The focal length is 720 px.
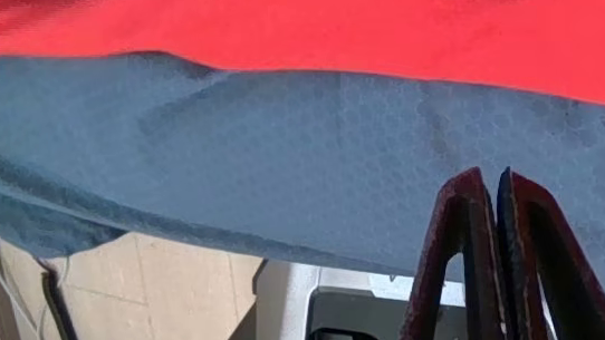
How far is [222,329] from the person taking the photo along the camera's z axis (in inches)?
49.66

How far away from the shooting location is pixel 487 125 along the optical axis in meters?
0.261

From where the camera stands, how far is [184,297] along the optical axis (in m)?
1.287

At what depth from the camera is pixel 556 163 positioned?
0.818 feet

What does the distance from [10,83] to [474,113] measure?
0.240 m

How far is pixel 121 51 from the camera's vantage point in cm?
32.6

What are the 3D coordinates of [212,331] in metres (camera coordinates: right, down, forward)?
(-0.150, 0.280, 1.278)

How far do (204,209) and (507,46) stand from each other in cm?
19.0

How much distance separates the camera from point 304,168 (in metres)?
0.323

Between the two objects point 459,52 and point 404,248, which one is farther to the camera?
point 404,248

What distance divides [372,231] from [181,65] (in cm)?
10.8

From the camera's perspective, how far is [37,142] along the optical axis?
0.402 m

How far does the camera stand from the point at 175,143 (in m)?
0.350

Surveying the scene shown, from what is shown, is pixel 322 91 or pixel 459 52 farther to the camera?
pixel 322 91

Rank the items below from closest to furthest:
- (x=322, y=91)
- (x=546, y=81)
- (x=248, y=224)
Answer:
(x=546, y=81) → (x=322, y=91) → (x=248, y=224)

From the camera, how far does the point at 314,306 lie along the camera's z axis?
0.788 metres

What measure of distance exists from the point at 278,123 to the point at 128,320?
45.28 inches

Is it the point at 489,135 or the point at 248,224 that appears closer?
the point at 489,135

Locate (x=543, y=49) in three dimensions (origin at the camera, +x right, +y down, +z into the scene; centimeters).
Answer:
(7.9, -4.0, 22.9)

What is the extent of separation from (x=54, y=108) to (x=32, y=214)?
155mm

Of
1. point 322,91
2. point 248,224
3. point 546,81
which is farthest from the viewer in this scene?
point 248,224

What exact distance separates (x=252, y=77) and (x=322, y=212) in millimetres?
68

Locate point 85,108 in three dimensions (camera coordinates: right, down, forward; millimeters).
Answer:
(-100, -29, 366)
